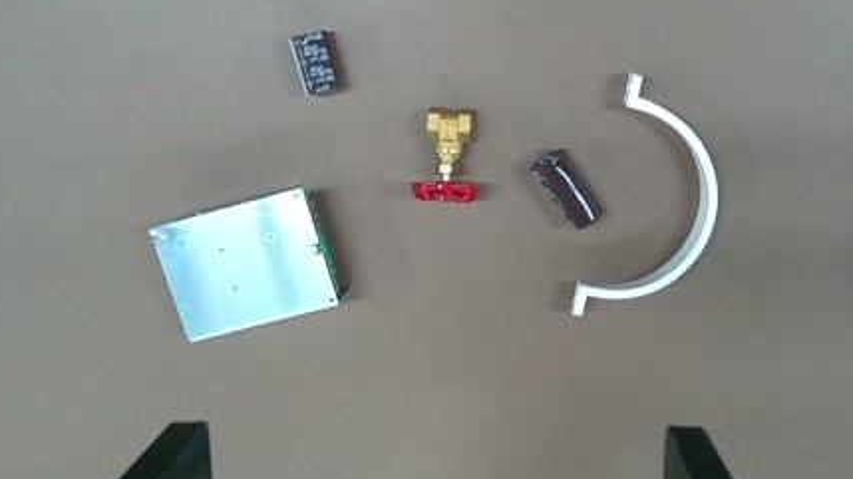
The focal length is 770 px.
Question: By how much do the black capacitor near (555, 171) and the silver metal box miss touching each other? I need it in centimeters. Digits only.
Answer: 17.1

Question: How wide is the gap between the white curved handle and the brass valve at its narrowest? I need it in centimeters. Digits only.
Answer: 11.4

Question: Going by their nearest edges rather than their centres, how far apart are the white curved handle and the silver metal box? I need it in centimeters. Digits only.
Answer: 18.4

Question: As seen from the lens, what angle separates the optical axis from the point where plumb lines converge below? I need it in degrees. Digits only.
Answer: 16

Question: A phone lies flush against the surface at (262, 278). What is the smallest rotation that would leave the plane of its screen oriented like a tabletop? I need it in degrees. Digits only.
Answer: 1

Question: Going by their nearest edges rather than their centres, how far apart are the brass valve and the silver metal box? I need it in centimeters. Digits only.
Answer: 10.1

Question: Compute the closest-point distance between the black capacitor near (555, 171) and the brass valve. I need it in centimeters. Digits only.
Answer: 5.4

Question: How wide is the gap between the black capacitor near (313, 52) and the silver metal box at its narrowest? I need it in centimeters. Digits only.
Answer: 7.1

